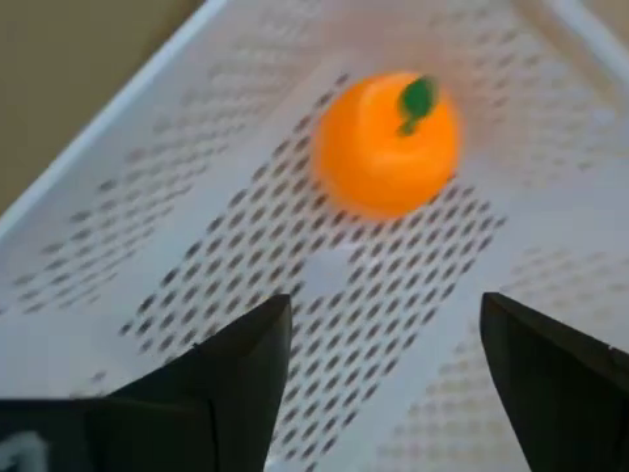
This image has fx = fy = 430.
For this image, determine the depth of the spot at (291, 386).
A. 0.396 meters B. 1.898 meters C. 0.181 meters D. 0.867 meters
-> C. 0.181 meters
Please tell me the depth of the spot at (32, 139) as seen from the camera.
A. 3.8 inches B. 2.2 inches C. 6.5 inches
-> C. 6.5 inches
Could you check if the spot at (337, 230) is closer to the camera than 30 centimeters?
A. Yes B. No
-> A. Yes
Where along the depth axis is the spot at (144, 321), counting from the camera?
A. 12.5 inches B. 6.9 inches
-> B. 6.9 inches
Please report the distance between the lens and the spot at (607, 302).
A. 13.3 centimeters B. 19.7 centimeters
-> B. 19.7 centimeters
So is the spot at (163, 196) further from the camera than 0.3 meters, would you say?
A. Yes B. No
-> B. No
